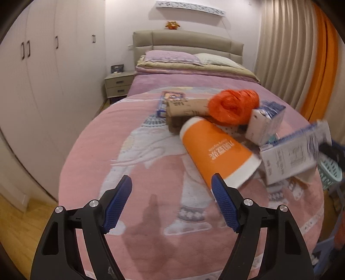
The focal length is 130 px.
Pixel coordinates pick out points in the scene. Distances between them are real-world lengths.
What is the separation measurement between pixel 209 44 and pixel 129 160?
2.298 meters

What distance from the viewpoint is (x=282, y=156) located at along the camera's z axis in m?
0.139

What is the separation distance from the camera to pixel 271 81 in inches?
67.08

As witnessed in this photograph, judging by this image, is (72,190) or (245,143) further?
(245,143)

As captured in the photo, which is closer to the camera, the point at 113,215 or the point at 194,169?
the point at 113,215

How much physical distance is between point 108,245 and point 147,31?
7.432 ft

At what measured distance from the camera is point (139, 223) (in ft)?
0.434

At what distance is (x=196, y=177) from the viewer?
0.600 ft

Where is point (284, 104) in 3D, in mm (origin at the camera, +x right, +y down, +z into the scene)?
(1247, -426, 1048)

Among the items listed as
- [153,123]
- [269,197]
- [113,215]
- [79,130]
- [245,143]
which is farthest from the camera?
[79,130]

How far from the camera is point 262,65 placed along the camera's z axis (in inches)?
72.18

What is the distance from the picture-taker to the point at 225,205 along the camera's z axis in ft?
0.260

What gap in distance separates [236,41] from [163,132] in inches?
100.12

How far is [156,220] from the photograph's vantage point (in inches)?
5.39

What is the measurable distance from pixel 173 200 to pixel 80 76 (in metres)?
1.594

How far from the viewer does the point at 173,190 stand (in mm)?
167

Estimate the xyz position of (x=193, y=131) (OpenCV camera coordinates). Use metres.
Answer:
(0.030, -0.017, 0.189)
